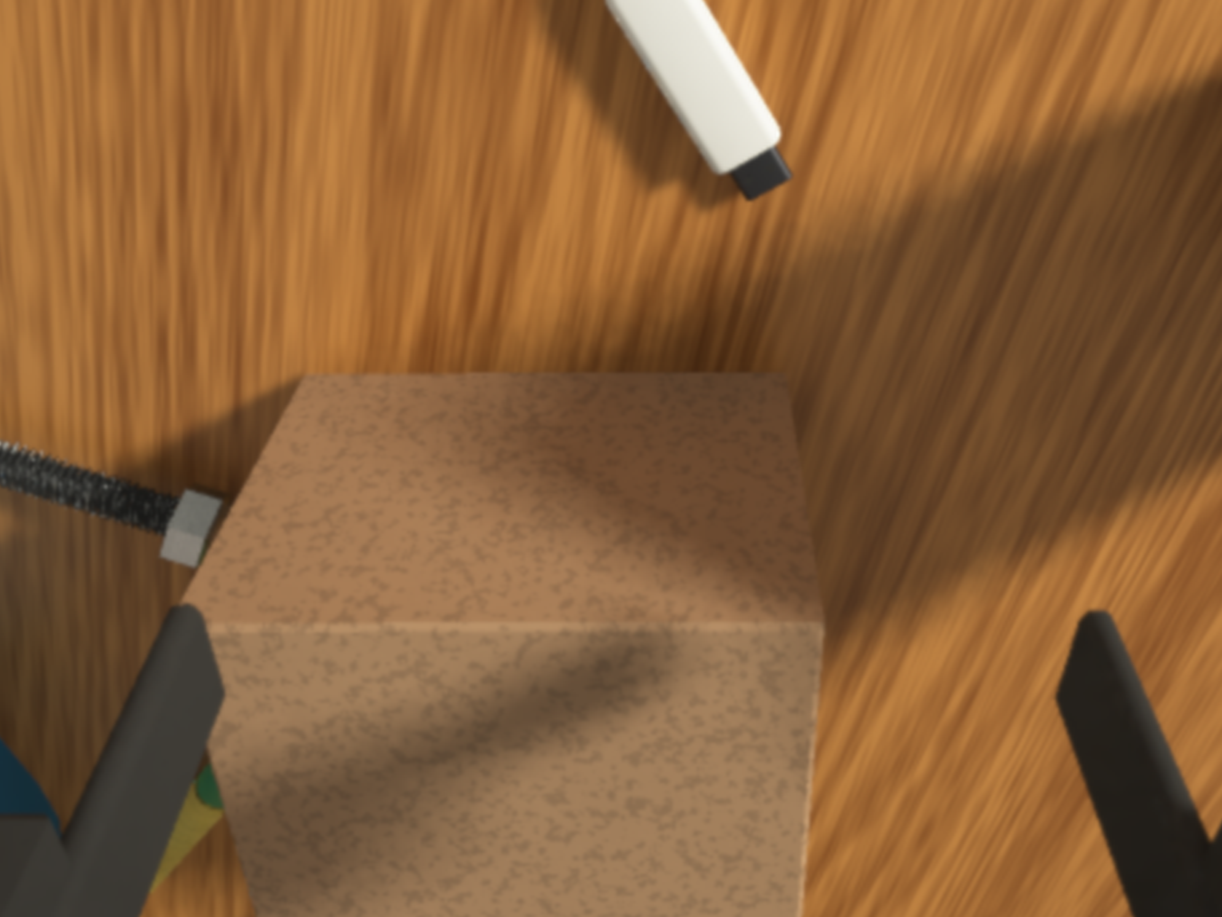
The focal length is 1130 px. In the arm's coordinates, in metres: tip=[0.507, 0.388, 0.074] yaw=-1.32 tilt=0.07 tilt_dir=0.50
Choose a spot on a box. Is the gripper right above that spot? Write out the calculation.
Box: pixel (521, 663)
Spot straight below the gripper: (658, 265)
Gap right in the picture ≈ -0.016 m
Gap up in the picture ≈ -0.027 m
Picture right, in the arm's axes = (cos(yaw), sin(yaw)) = (cos(-1.32), sin(-1.32)) = (0.248, -0.969)
Picture up, in the arm's axes = (-sin(yaw), cos(yaw)) = (0.969, 0.248)
Move = gap right × picture right + gap up × picture up = -0.016 × (0.248, -0.969) + (-0.027) × (0.969, 0.248) = (-0.030, 0.009) m
Target = tip + move = (0.507, 0.388) + (-0.030, 0.009) = (0.477, 0.397) m
Length of the move = √((-0.030)² + 0.009²) = 0.031 m
Lined up (within 0.02 m)? 0.031 ≥ 0.02, so no
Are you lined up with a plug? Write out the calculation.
Plug: pixel (692, 63)
Spot straight below the gripper: (658, 265)
Gap right in the picture ≈ 0.004 m
Gap up in the picture ≈ 0.036 m
Picture right, in the arm's axes = (cos(yaw), sin(yaw)) = (cos(-1.32), sin(-1.32)) = (0.248, -0.969)
Picture up, in the arm's axes = (-sin(yaw), cos(yaw)) = (0.969, 0.248)
Move = gap right × picture right + gap up × picture up = 0.004 × (0.248, -0.969) + 0.036 × (0.969, 0.248) = (0.036, 0.005) m
Target = tip + move = (0.507, 0.388) + (0.036, 0.005) = (0.543, 0.393) m
Length of the move = √(0.036² + 0.005²) = 0.036 m
Lined up (within 0.02 m)? 0.036 ≥ 0.02, so no
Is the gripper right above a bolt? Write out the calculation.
Bolt: pixel (84, 489)
Spot straight below the gripper: (658, 265)
Gap right in the picture ≈ -0.099 m
Gap up in the picture ≈ -0.042 m
Picture right, in the arm's axes = (cos(yaw), sin(yaw)) = (cos(-1.32), sin(-1.32)) = (0.248, -0.969)
Picture up, in the arm's axes = (-sin(yaw), cos(yaw)) = (0.969, 0.248)
Move = gap right × picture right + gap up × picture up = -0.099 × (0.248, -0.969) + (-0.042) × (0.969, 0.248) = (-0.065, 0.086) m
Target = tip + move = (0.507, 0.388) + (-0.065, 0.086) = (0.442, 0.474) m
Length of the move = √((-0.065)² + 0.086²) = 0.108 m
Lined up (within 0.02 m)? 0.108 ≥ 0.02, so no
